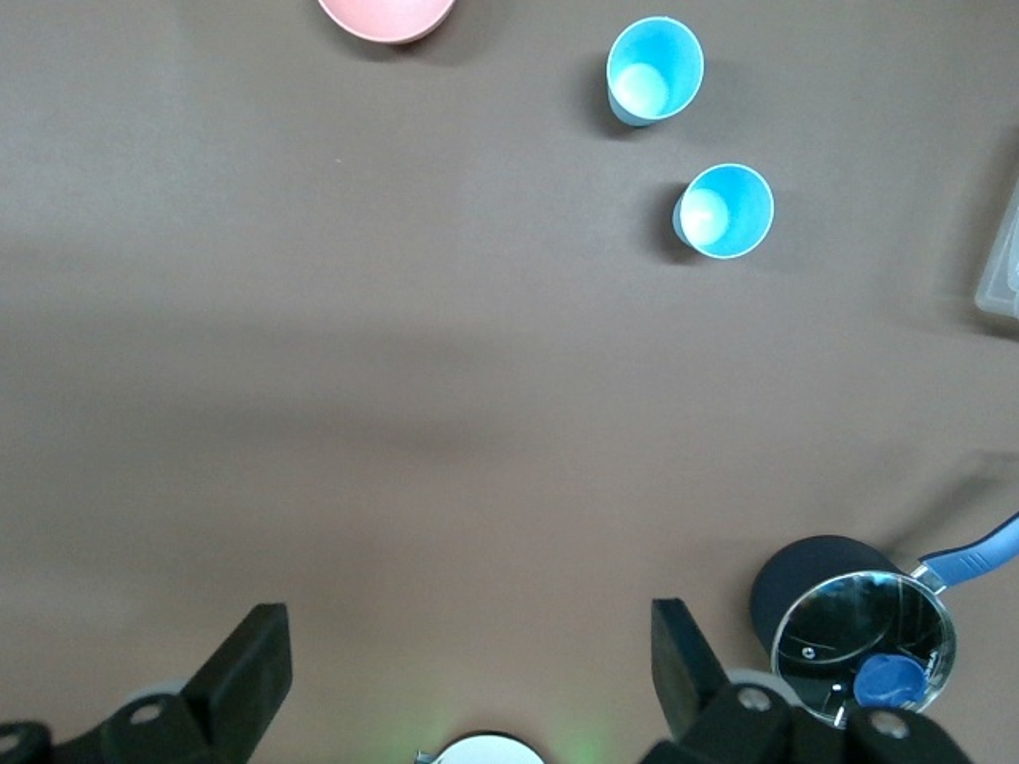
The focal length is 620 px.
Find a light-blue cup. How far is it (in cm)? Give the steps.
Pixel: (656, 59)
Edges: (607, 71), (702, 71)
Span in the image = 702 − 607 = 95 px
True span ≈ 8.4 cm
Distance from the camera = focal length × true span / span in the image = 620 × 8.4 / 95 = 54.8 cm
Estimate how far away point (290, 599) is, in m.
0.697
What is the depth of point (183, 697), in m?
0.112
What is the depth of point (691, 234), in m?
0.592
